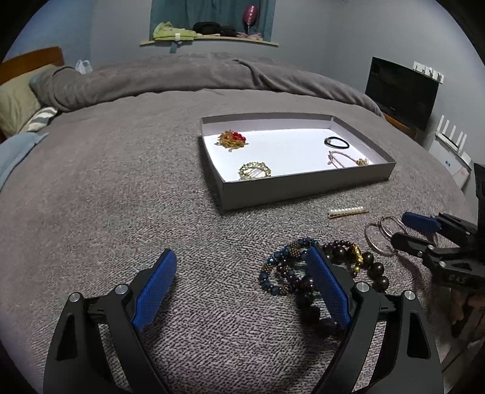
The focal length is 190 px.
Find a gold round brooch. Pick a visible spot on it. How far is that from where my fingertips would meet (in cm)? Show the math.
Where the fingertips would meet: pixel (242, 249), depth: about 13.1 cm
Gold round brooch: pixel (255, 170), depth: about 23.5 cm
Ahead = object depth - fingertip depth = 23.5 - 13.1 = 10.4 cm
Right of the fingertips: about 1.6 cm
Down from the fingertips: about -7.3 cm
Straight-line distance = sqrt(ahead^2 + right^2 + down^2) = sqrt(10.4^2 + 1.6^2 + (-7.3)^2) = 12.8 cm
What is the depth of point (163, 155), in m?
0.252
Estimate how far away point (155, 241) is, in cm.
15.2
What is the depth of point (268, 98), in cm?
53.8
